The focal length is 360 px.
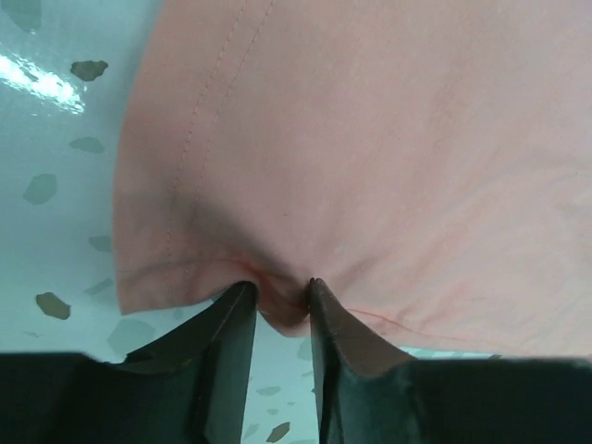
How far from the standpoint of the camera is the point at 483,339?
235 millimetres

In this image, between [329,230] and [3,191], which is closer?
[3,191]

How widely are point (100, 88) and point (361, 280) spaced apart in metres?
0.124

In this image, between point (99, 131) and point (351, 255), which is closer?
point (99, 131)

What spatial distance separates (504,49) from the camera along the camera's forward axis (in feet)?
0.420

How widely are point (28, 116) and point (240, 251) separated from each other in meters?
0.077

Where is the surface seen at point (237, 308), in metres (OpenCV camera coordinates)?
(-0.019, 0.025, 0.107)

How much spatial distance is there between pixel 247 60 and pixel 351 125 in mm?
42

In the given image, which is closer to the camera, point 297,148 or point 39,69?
point 39,69

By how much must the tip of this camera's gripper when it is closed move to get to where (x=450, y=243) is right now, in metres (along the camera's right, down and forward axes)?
(0.080, -0.015, 0.026)

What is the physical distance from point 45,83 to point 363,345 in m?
0.104

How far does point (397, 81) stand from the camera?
12.2cm

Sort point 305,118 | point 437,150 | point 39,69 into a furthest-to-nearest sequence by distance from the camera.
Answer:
point 437,150 → point 305,118 → point 39,69

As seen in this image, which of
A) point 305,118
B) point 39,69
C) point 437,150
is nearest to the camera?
point 39,69

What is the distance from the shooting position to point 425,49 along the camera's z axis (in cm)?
11.9

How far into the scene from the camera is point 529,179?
0.556 feet

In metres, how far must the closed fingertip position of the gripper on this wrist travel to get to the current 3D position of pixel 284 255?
0.012

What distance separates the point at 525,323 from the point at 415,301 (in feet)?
0.384

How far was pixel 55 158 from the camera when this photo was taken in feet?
0.339

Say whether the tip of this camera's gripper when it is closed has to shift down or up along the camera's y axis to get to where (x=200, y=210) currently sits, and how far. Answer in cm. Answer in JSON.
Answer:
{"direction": "up", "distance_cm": 2.9}

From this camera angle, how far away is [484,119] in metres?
0.142

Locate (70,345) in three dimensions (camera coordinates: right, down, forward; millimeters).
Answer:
(-90, 47, 138)

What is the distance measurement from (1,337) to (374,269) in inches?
5.75

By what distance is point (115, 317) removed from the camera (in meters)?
0.139

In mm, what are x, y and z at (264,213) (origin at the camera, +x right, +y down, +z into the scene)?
(-14, -4, 133)

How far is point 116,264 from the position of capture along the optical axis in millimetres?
127

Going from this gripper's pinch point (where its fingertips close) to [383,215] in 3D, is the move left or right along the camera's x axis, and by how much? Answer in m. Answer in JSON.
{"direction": "right", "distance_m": 0.042}
